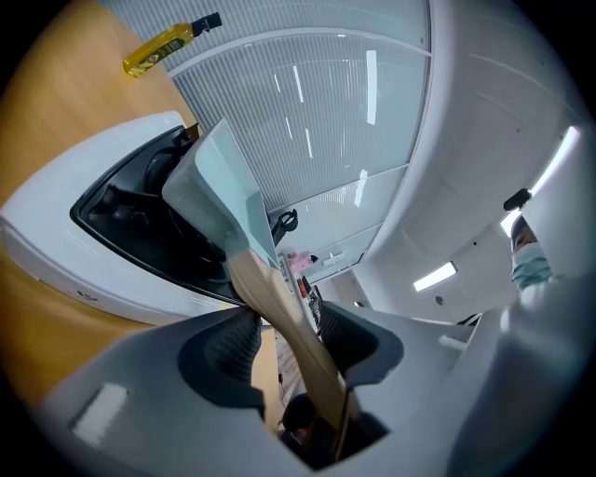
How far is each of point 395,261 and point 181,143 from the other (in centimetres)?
414.1

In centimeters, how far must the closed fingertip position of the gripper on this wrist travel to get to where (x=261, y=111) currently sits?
86.3

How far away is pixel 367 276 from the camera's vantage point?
3729 millimetres

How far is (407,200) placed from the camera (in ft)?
6.174

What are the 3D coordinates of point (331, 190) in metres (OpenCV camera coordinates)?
(0.311, -0.415, 1.196)

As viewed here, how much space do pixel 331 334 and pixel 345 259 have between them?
298.9 centimetres

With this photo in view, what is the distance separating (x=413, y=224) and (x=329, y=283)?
2.890 meters

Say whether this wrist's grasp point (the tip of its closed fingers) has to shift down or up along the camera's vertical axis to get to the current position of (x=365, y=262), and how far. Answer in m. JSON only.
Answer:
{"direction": "down", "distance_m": 0.698}

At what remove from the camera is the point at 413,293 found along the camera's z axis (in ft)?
8.857

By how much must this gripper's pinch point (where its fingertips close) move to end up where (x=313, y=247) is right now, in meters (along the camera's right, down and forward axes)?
(0.221, 0.092, 1.852)

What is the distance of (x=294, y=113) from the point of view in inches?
24.67

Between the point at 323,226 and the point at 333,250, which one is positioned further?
the point at 333,250

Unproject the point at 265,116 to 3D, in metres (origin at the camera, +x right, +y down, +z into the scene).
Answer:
(-0.165, -0.637, 0.601)

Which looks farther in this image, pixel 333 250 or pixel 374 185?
pixel 333 250

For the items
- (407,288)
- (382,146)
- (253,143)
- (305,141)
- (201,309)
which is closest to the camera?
(201,309)

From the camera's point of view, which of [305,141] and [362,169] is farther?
[362,169]

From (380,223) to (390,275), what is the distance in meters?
2.189

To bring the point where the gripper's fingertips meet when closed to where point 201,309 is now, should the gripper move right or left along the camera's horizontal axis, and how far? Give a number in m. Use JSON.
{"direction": "left", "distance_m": 0.101}

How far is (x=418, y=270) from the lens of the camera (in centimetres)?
251.2

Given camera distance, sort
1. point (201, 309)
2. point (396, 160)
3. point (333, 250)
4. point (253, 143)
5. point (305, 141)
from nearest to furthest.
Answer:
point (201, 309), point (253, 143), point (305, 141), point (396, 160), point (333, 250)

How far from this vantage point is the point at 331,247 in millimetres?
2145

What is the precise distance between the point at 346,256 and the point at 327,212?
1667 millimetres

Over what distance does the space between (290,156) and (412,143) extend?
4.130 feet

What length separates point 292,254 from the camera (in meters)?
1.805

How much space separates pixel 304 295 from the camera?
5.038 ft

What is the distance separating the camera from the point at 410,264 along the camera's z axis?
2.724 meters

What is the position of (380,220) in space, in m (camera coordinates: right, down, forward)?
(1.334, -0.269, 2.050)
